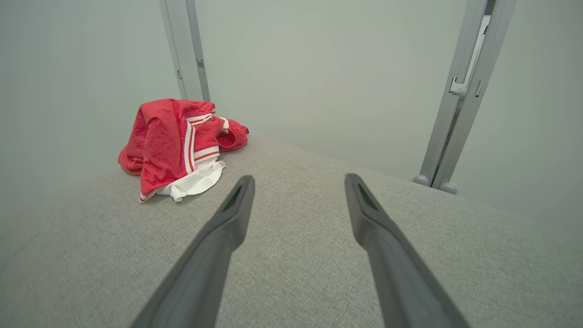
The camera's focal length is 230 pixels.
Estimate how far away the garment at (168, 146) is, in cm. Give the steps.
Actual span ≈ 16.7 cm
Edges: (134, 122), (216, 181)
Span in the image = sqrt((216 - 134)^2 + (181 - 122)^2) = 101 px
Distance from the camera = focal length * actual span / span in the image = 230 * 16.7 / 101 = 38.0 cm
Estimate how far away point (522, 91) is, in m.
0.44
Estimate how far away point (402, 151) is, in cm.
63.2
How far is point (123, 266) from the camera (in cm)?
22.6
